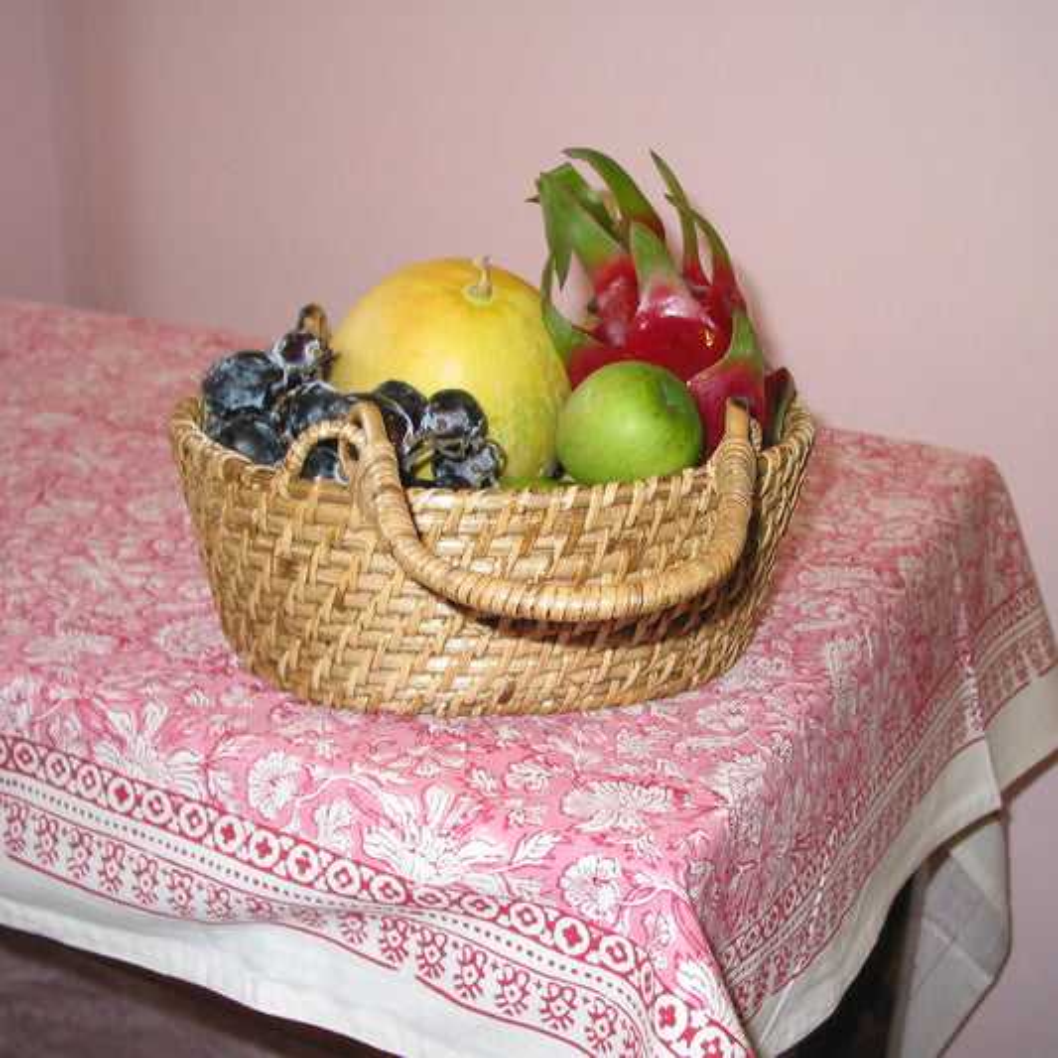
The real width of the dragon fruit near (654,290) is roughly 10 centimeters.
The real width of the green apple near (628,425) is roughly 7 centimeters.
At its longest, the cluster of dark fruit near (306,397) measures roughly 14 centimeters.
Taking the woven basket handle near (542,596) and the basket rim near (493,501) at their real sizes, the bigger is the basket rim.
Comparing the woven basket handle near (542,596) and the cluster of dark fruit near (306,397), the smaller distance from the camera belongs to the woven basket handle.
